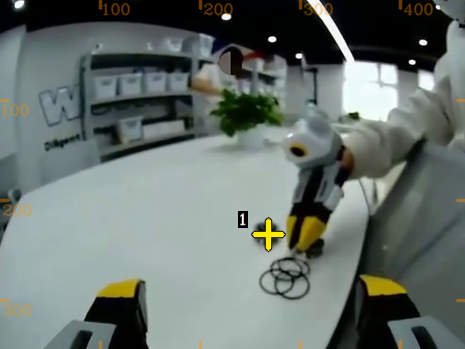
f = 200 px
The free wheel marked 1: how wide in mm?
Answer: 38
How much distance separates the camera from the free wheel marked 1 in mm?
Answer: 298
